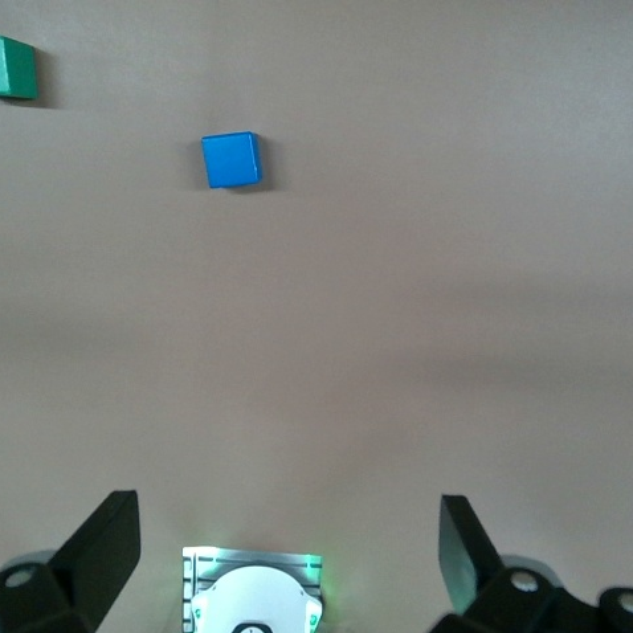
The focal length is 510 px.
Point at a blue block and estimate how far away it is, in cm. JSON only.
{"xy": [233, 162], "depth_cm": 50.4}
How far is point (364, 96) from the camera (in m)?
0.533
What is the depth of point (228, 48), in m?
0.516
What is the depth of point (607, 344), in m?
0.632
